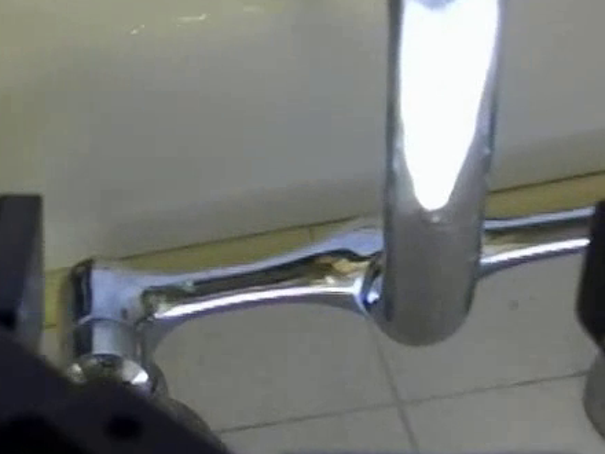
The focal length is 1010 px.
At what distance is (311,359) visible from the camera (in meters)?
0.46

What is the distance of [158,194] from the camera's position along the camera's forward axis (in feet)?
1.73

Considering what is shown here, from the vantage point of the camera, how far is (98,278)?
341 millimetres

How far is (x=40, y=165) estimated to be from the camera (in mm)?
562

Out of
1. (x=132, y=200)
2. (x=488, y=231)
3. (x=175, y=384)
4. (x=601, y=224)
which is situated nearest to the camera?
(x=601, y=224)

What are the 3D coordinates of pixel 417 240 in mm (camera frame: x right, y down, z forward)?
(30, 3, 288)

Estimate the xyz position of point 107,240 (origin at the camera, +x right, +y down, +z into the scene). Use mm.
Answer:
(-98, 7, 505)

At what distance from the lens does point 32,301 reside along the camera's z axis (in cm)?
13.5

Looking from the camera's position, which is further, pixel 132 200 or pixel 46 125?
pixel 46 125

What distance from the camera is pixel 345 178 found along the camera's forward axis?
52.9cm

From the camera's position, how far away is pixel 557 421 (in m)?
0.42

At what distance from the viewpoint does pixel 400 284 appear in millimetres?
304

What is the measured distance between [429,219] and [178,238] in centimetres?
25.0

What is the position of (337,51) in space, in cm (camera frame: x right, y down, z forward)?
(2.0, -10.5, 61.0)

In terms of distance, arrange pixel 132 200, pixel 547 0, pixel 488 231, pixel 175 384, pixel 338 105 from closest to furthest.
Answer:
pixel 488 231
pixel 175 384
pixel 132 200
pixel 338 105
pixel 547 0

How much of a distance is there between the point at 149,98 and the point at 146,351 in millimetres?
298

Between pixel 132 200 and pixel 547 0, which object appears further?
pixel 547 0

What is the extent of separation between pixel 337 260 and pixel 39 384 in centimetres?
24.6

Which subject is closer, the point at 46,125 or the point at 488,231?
the point at 488,231

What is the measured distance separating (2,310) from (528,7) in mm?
541

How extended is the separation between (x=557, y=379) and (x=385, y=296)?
0.480 feet

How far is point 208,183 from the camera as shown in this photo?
53.3cm
